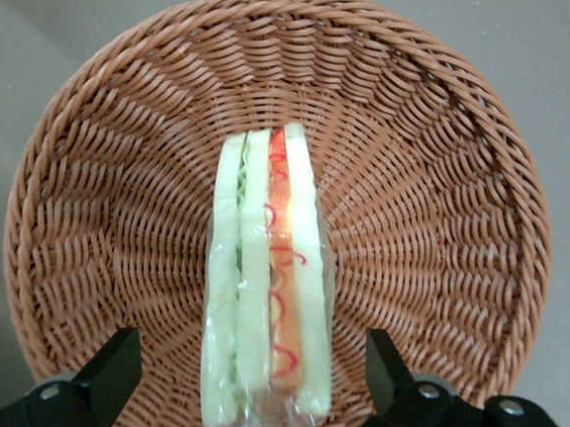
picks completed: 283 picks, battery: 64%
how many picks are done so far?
283 picks are done so far.
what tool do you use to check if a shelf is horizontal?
A spirit level
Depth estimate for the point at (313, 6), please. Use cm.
Looks like 18.6 cm.
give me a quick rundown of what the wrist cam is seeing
A round brown woven basket sits on a plain grey surface with a sandwich in clear wrap lying inside it. The sandwich has white bread with green and orange-red fillings showing. Two black gripper fingers are visible at the bottom corners.
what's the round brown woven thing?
A wicker basket
